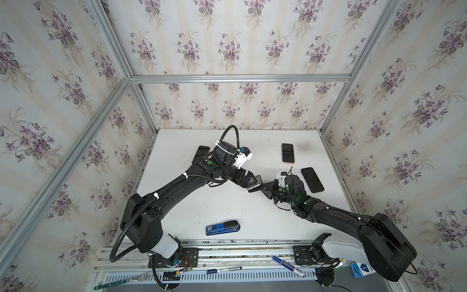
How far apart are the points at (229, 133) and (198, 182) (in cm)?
21.2
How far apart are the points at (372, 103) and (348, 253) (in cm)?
71.2
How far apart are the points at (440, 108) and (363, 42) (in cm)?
47.1
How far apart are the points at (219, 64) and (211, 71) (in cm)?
5.9
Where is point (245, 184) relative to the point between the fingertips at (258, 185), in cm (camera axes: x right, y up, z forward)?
-7.5, 4.4, -17.2
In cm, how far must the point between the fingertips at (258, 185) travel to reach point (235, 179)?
20.0
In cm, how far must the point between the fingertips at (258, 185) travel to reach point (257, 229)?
20.2
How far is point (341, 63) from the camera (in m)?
0.954
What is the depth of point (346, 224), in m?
0.499
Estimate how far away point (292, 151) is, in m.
1.123
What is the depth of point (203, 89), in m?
1.084
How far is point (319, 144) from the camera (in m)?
1.187
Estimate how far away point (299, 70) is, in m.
0.993
